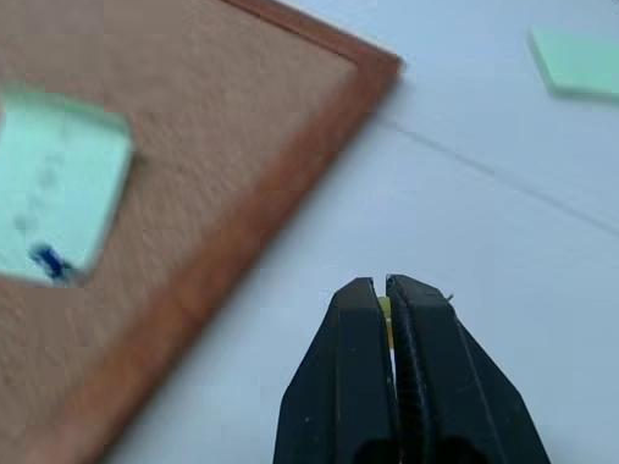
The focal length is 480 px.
Operator: Estimate the true distance between the spot at [554, 94] and the spot at [224, 10].
Options: 0.21 metres | 0.10 metres | 0.05 metres | 0.43 metres
Robot: 0.21 metres
Operator: Is the spot at [206, 401] set back farther from the camera than the spot at [224, 10]?
Options: Yes | No
Robot: No
Operator: What distance separates the spot at [206, 401] from the spot at [258, 290]?
Options: 0.03 metres | 0.02 metres | 0.07 metres | 0.05 metres
Robot: 0.05 metres
Operator: I need to know: is the spot at [369, 130] nearer the camera than the spot at [277, 269] is?
Options: Yes | No
Robot: No
Operator: Give the depth of the spot at [554, 94] relative to the camera.
Options: 0.52 metres | 0.29 metres
Robot: 0.29 metres
Operator: Say whether the spot at [258, 290] is located less than 0.28 metres from the camera that shot this.
Options: No | Yes
Robot: Yes
Operator: The spot at [221, 178] — depth?
Options: 0.11 metres | 0.79 metres | 0.41 metres | 0.21 metres
Robot: 0.21 metres
